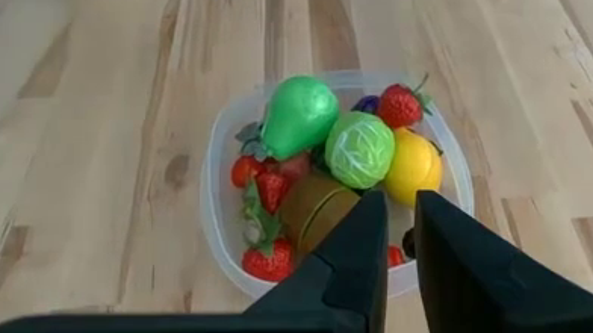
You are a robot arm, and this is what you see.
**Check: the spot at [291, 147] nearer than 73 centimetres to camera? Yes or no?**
yes

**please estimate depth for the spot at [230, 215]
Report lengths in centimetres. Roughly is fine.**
37 centimetres

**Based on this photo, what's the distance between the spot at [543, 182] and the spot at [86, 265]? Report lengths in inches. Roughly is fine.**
14 inches

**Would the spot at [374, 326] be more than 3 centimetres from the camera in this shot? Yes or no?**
yes

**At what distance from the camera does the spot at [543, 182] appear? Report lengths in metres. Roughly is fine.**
0.37 metres

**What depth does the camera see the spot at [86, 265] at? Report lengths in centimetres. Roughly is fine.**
37 centimetres

